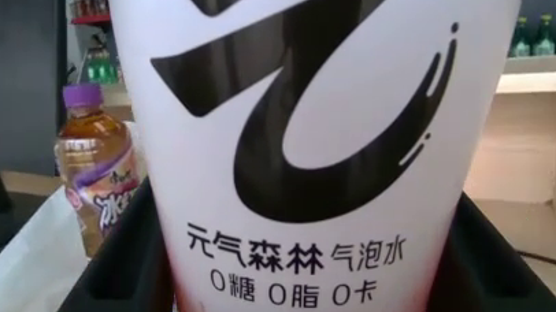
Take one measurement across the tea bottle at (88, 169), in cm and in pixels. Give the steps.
Actual span: about 6.1 cm
Opposite edges: (60, 176), (135, 159)
Span in the image = sqrt((135 - 60)^2 + (176 - 159)^2) = 77 px
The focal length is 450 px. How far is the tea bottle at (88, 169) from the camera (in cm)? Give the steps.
Distance from the camera = focal length * actual span / span in the image = 450 * 6.1 / 77 = 35.6 cm
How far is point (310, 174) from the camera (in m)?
0.07
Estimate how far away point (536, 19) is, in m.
1.79
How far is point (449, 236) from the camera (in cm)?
9.3
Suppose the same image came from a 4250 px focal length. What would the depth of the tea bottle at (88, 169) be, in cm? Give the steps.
Distance from the camera = focal length * actual span / span in the image = 4250 * 6.1 / 77 = 336.7 cm
